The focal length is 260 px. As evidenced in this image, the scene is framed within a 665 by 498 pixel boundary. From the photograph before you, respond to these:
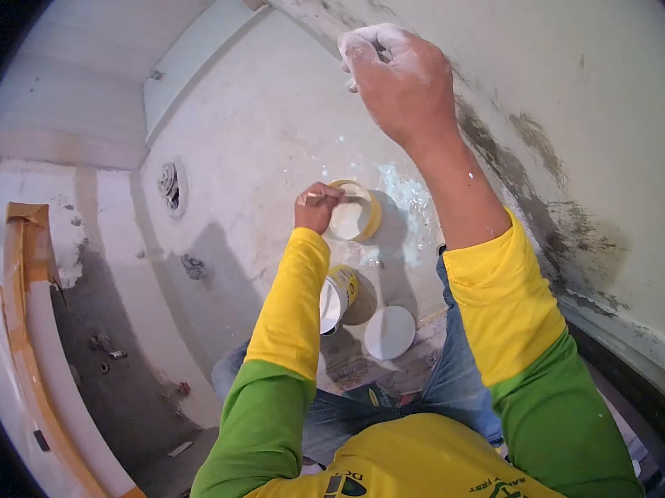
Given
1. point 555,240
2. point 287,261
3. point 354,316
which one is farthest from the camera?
point 354,316

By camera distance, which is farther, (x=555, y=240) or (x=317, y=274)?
(x=317, y=274)

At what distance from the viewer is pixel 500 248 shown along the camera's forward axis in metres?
0.16

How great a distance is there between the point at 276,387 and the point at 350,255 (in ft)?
1.89

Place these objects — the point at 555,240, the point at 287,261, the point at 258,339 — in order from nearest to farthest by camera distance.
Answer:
the point at 555,240
the point at 258,339
the point at 287,261

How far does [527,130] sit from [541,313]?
0.568ft

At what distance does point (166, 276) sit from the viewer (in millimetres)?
1155

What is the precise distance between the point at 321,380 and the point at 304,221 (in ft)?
1.95

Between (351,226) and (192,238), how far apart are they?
82.7 cm

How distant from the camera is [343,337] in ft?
2.79

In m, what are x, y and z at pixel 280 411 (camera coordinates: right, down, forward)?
(-0.066, 0.190, 0.257)

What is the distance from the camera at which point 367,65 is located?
0.14m

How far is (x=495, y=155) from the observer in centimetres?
28.8

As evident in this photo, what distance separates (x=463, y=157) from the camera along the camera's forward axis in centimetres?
15.7

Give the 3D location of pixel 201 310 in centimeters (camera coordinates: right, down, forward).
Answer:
(-64.0, 29.0, 110.5)

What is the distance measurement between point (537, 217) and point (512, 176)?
0.221 ft

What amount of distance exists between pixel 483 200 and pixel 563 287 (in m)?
0.28

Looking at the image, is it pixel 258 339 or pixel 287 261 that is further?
pixel 287 261

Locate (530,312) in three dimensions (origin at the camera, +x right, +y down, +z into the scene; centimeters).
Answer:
(16.2, 5.3, 16.1)

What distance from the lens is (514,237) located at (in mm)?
160

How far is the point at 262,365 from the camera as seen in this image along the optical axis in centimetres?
31.0

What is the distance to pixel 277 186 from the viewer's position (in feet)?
3.00
